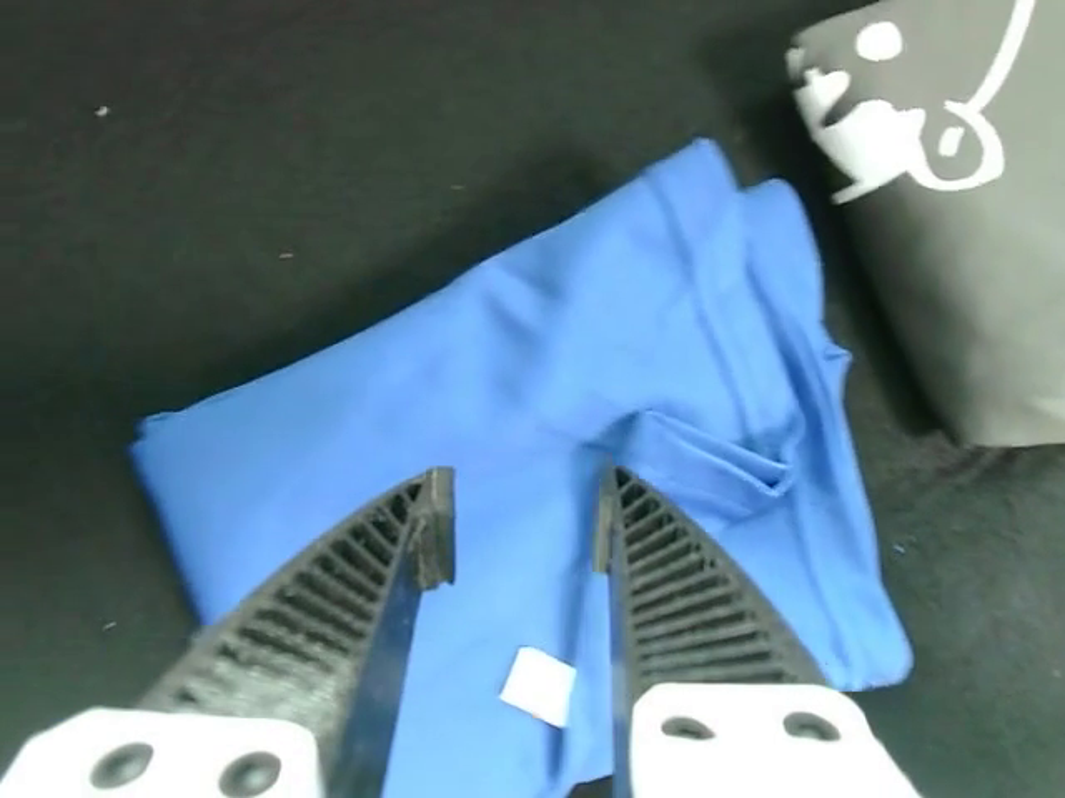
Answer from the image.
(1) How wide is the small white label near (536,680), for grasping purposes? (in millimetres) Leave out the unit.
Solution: 20
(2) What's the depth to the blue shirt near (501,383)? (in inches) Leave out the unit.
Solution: 9.5
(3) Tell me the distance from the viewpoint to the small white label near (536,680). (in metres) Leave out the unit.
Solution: 0.230
